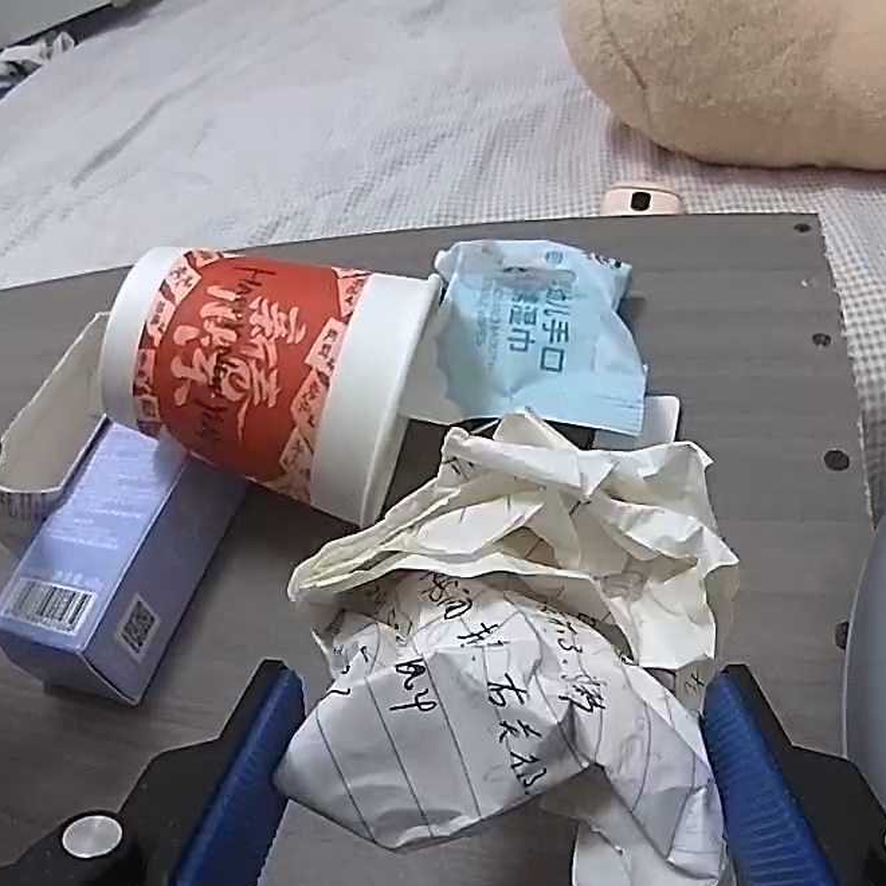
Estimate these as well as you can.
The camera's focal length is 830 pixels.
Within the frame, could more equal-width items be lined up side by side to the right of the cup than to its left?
yes
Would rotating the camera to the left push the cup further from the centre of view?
no
